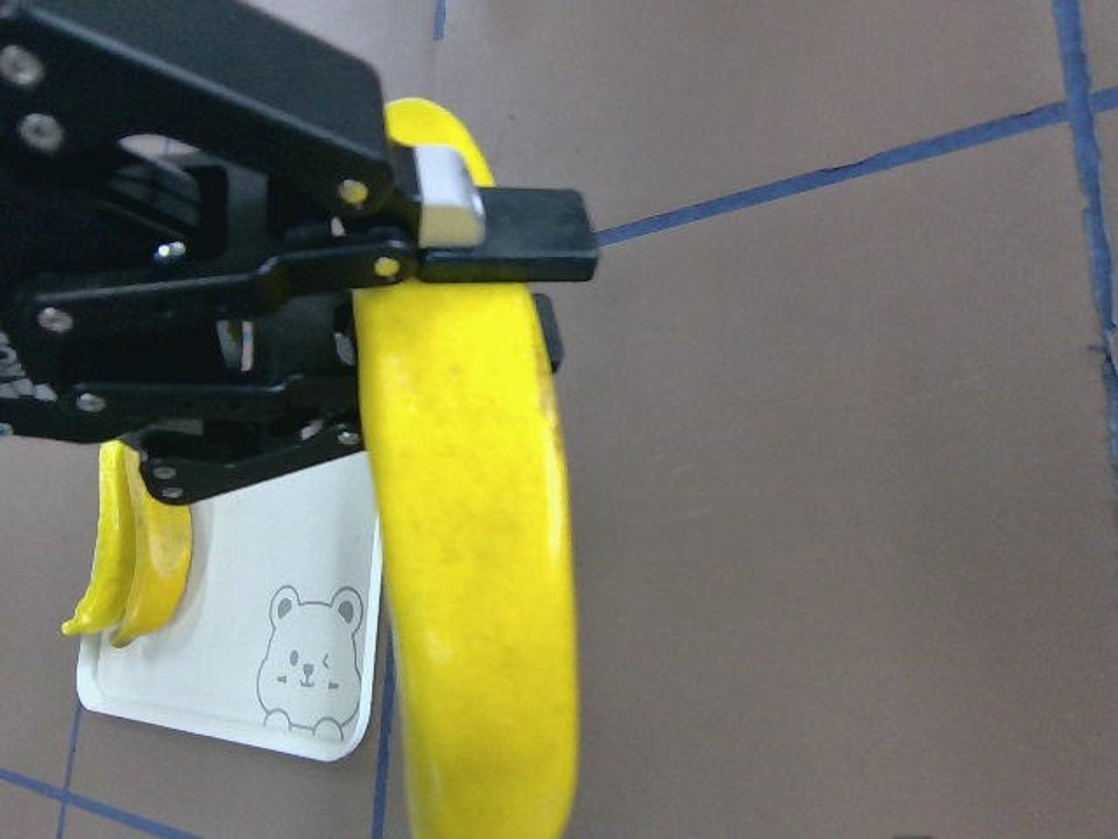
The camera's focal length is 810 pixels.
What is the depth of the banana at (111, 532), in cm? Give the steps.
Actual span ~ 14.1 cm
Opposite edges: (90, 631), (125, 470)
Span in pixels = sqrt((125 - 90)**2 + (631 - 470)**2) = 165 px
Depth = focal length * actual span / span in pixels = 810 * 14.1 / 165 = 69.2 cm
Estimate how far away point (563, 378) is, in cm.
48.5
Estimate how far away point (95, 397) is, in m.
0.170
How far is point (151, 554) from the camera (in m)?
0.646
